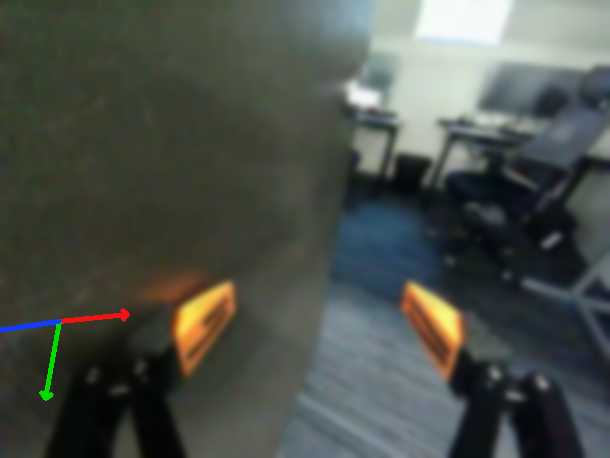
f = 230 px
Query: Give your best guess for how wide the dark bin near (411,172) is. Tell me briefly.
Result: About 0.33 m, judging by the image.
